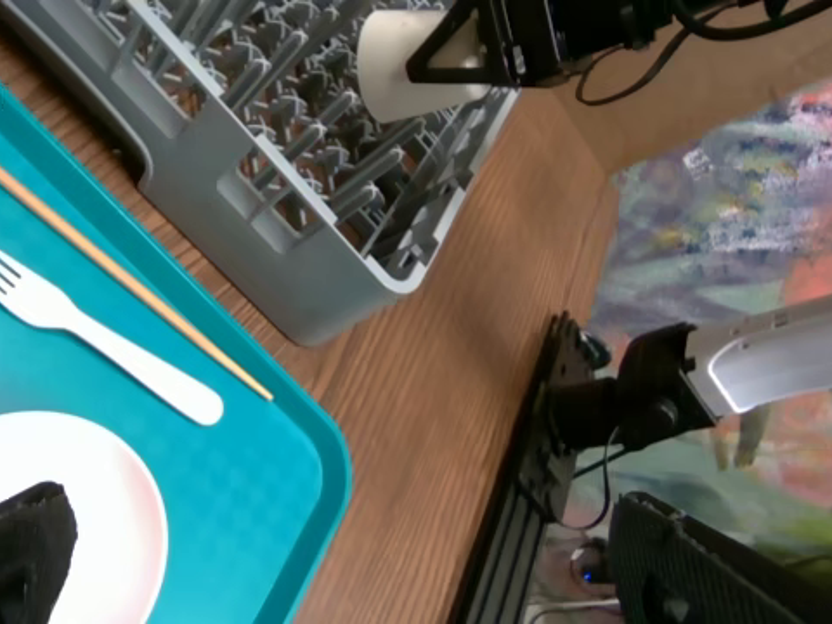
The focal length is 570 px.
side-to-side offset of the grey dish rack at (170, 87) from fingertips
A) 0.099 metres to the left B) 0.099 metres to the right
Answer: A
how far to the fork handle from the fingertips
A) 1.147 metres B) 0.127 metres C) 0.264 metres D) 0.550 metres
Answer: C
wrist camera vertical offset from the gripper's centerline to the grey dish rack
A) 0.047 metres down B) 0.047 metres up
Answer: B
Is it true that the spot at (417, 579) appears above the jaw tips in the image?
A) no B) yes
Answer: A
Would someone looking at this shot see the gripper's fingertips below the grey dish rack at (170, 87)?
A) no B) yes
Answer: B
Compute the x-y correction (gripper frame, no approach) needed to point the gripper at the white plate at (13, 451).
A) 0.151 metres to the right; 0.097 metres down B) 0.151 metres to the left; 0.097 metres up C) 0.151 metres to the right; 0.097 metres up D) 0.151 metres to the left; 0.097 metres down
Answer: D
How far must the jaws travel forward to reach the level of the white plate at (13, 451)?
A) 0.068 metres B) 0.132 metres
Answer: B
